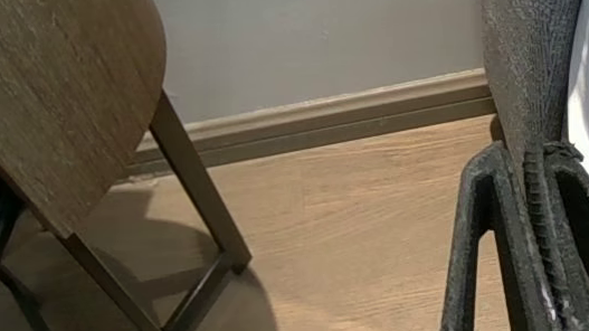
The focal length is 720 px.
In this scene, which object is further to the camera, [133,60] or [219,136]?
[219,136]

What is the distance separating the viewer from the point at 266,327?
0.84m

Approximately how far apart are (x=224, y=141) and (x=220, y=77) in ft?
0.33

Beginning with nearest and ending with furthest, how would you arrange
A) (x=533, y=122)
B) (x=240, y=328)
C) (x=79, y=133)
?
1. (x=79, y=133)
2. (x=533, y=122)
3. (x=240, y=328)

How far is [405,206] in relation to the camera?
88.8 centimetres

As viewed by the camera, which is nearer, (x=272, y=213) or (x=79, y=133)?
(x=79, y=133)

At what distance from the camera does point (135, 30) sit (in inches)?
17.05

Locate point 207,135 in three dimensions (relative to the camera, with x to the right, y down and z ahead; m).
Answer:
(-0.104, -0.037, 0.926)

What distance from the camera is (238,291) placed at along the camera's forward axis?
879 millimetres

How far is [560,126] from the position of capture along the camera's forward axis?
0.52 m

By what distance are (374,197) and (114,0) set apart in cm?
55.0

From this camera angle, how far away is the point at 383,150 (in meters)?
0.95

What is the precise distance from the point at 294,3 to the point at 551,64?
14.19 inches

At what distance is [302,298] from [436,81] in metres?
0.30

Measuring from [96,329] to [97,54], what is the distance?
0.57m

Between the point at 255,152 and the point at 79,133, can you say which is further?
the point at 255,152

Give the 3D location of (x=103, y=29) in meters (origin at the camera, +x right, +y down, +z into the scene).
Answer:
(-0.100, -0.073, 0.404)

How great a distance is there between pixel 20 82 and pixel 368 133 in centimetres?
61.0

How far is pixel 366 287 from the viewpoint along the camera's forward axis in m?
0.83

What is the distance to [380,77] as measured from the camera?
834mm

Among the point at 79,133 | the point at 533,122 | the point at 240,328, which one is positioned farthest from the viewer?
the point at 240,328

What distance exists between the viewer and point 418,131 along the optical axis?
36.86 inches

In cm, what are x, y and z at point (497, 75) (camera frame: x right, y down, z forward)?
(19.6, -8.7, 66.4)
